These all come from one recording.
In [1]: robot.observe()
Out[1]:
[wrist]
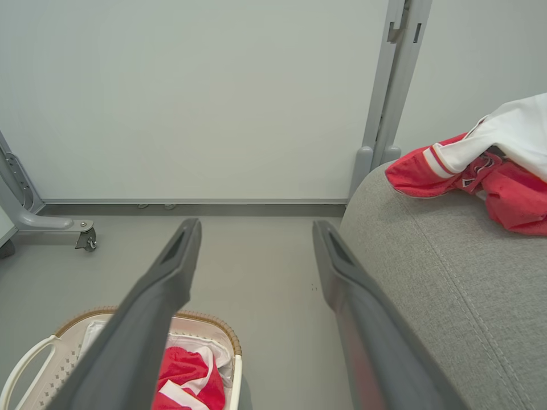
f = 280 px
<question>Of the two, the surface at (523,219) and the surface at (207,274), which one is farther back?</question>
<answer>surface at (207,274)</answer>
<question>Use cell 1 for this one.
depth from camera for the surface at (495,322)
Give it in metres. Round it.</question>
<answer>0.23</answer>
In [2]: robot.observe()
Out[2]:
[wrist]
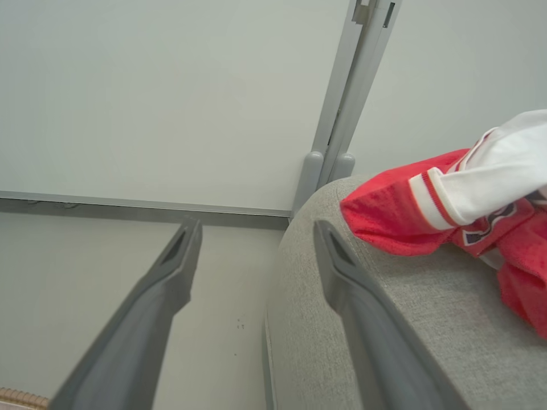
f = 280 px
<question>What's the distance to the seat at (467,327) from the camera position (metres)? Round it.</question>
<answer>0.17</answer>
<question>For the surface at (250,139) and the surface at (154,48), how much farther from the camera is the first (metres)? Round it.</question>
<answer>0.11</answer>
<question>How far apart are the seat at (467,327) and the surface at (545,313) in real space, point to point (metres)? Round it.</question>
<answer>0.04</answer>
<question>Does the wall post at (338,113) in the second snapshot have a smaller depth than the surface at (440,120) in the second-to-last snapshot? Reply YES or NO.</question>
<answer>YES</answer>
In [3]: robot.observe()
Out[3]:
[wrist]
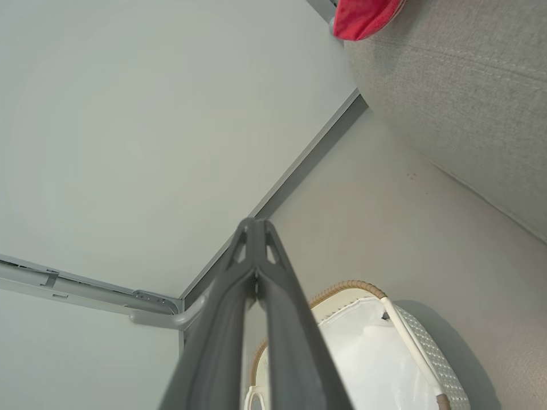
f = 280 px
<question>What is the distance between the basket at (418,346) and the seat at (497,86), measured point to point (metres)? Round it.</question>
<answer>0.28</answer>
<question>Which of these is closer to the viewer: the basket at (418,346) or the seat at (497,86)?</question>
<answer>seat</answer>
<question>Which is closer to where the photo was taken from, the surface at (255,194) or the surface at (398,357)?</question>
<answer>surface at (398,357)</answer>
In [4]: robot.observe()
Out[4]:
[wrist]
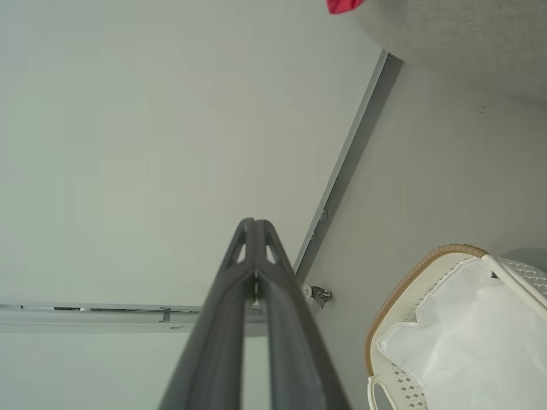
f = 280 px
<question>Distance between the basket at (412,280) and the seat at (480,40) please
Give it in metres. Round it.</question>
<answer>0.30</answer>
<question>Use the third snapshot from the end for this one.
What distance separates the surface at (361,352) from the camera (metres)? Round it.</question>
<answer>0.07</answer>
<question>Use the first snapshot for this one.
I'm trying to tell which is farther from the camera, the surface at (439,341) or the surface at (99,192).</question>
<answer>surface at (99,192)</answer>
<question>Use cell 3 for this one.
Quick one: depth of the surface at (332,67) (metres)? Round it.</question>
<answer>0.68</answer>
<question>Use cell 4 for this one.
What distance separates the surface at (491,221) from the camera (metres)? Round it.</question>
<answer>0.50</answer>
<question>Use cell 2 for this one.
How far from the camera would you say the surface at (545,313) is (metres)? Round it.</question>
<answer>0.14</answer>
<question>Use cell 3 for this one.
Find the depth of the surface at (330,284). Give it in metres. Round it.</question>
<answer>0.65</answer>
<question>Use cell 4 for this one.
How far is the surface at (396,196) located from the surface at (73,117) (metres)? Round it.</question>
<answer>0.76</answer>
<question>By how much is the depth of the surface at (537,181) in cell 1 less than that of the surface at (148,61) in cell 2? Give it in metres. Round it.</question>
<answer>0.20</answer>
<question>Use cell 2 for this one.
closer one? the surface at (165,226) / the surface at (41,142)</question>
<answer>surface at (41,142)</answer>
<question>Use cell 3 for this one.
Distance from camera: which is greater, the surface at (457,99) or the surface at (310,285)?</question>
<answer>surface at (310,285)</answer>
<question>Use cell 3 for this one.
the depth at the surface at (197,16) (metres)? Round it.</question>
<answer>0.56</answer>
